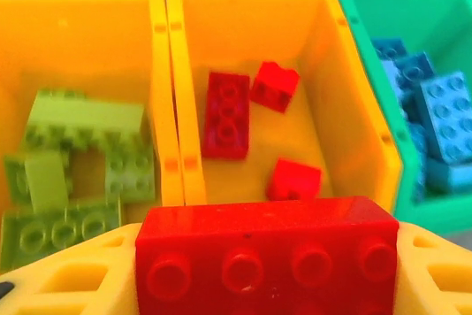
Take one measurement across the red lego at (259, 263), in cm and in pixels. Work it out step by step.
Actual size ≈ 5.5 cm
Edges: (135, 263), (396, 263)
Size in pixels = 396 - 135 = 261 px
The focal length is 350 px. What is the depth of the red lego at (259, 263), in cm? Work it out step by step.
Depth = focal length · actual size / size in pixels = 350 · 5.5 / 261 = 7.4 cm
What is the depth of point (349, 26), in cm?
23.9
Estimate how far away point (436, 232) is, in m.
0.228
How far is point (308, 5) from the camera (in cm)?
25.3
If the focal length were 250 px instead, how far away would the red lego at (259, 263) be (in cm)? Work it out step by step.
Depth = focal length · actual size / size in pixels = 250 · 5.5 / 261 = 5.3 cm
